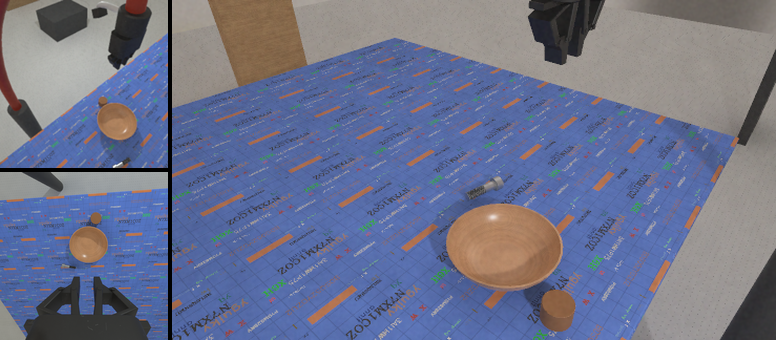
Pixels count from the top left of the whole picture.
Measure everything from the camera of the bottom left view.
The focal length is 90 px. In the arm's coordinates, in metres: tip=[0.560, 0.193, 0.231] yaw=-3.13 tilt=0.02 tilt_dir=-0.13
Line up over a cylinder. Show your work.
Cylinder: pixel (96, 218)
Where the gripper would land: (87, 231)
Offset right in the picture: about 0.031 m
Offset up in the picture: about 0.058 m
Picture right, in the arm's axes = (cos(yaw), sin(yaw)) = (cos(-3.13), sin(-3.13)) = (-1.000, -0.012)
Picture up, in the arm's axes = (-sin(yaw), cos(yaw)) = (0.012, -1.000)
Move = offset right * picture right + offset up * picture up = 0.031 * (-1.000, -0.012) + 0.058 * (0.012, -1.000) = (-0.030, -0.058) m
New position = tip + move = (0.560, 0.193) + (-0.030, -0.058) = (0.530, 0.135) m
Distance to move = sqrt((-0.030)^2 + (-0.058)^2) = 0.065 m
Lined up before the move (within 0.02 m)? 0.065 >= 0.02, so no
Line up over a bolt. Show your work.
Bolt: pixel (68, 266)
Where the gripper would land: (87, 231)
Offset right in the picture: about -0.103 m
Offset up in the picture: about -0.175 m
Picture right, in the arm's axes = (cos(yaw), sin(yaw)) = (cos(-3.13), sin(-3.13)) = (-1.000, -0.012)
Picture up, in the arm's axes = (-sin(yaw), cos(yaw)) = (0.012, -1.000)
Move = offset right * picture right + offset up * picture up = -0.103 * (-1.000, -0.012) + (-0.175) * (0.012, -1.000) = (0.101, 0.176) m
New position = tip + move = (0.560, 0.193) + (0.101, 0.176) = (0.661, 0.369) m
Distance to move = sqrt(0.101^2 + 0.176^2) = 0.203 m
Lined up before the move (within 0.02 m)? 0.203 >= 0.02, so no
